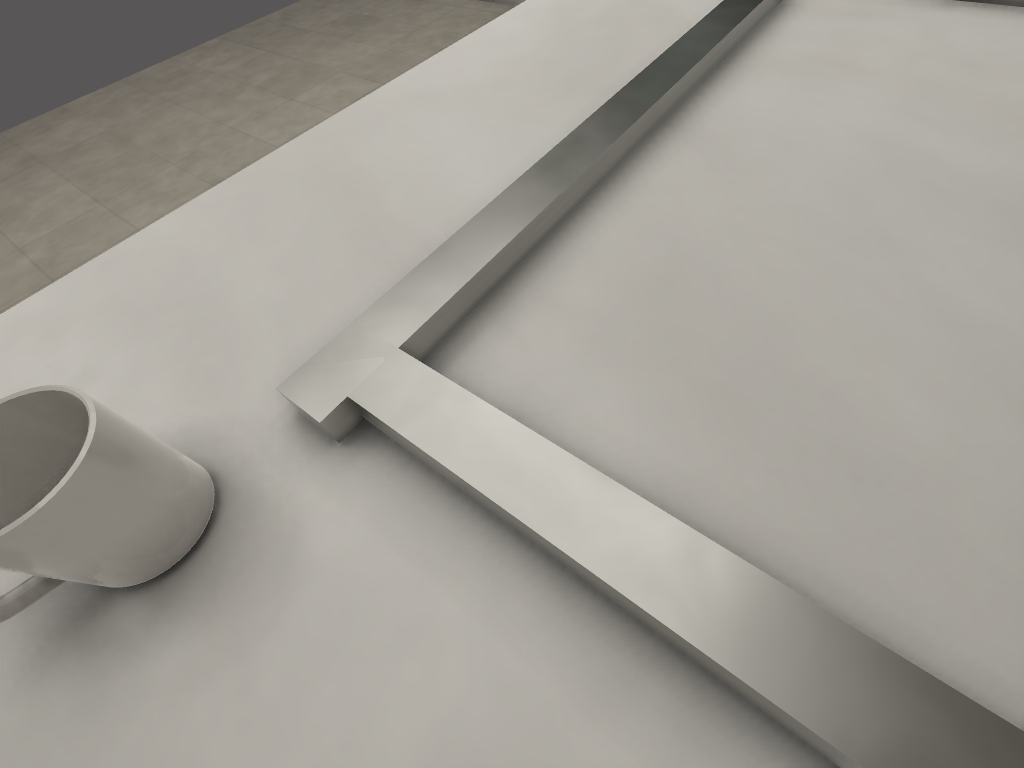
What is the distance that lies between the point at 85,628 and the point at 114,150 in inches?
134.48

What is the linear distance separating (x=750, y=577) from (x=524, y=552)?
3.81 inches

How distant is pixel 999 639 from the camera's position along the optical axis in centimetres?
17.6

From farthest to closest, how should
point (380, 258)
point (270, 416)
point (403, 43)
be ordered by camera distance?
1. point (403, 43)
2. point (380, 258)
3. point (270, 416)

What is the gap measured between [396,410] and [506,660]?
0.129 metres

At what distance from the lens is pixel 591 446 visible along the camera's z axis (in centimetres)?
23.8

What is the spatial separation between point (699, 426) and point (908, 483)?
0.321ft

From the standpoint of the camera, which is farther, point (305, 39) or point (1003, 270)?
point (305, 39)

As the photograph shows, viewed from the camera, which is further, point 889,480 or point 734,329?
point 734,329

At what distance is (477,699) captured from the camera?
0.181 m

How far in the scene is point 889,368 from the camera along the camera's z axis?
249 millimetres

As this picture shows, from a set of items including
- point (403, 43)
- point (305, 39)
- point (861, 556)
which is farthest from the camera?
point (305, 39)

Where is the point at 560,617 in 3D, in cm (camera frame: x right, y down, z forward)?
(2.2, 10.4, 19.4)

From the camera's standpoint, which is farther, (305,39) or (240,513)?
(305,39)

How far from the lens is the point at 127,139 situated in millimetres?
2561

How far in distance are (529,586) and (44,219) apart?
316.6 centimetres

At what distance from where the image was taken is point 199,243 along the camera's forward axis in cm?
37.4

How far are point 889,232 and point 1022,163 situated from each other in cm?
14.5

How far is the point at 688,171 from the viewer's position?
36.9 centimetres

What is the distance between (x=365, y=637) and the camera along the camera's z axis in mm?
197

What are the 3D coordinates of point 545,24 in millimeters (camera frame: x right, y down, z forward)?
(44, -473, 574)

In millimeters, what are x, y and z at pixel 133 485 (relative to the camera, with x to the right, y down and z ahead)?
(-164, 44, 188)

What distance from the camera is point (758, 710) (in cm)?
17.1
